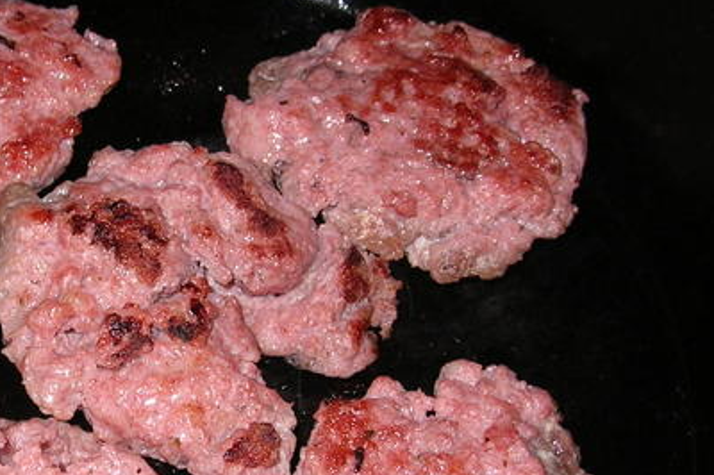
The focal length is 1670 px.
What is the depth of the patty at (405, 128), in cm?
43.1
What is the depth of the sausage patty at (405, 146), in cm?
43.1
